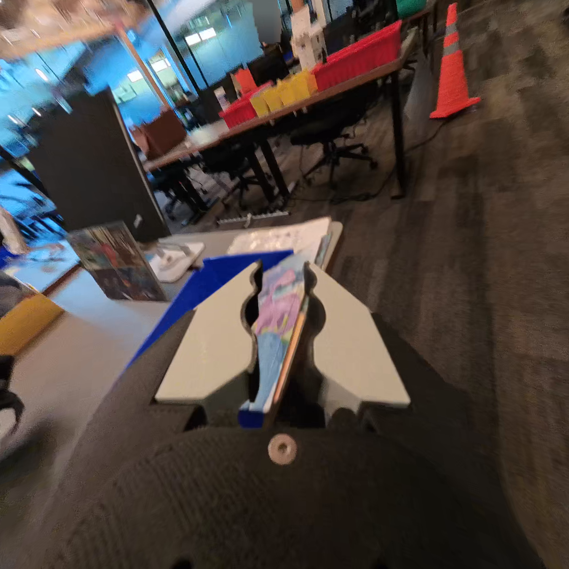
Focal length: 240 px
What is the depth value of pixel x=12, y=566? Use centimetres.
About 33.2 centimetres from the camera.
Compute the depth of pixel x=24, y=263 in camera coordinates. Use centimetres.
Pixel x=24, y=263 sits about 155.7 centimetres away.
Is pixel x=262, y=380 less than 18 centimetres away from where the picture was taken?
no
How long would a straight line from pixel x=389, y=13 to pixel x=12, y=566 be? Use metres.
Looks like 2.423 metres.
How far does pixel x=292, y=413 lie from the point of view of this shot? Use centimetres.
Approximately 32.2 centimetres.
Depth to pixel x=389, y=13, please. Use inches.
54.1 inches, roughly.
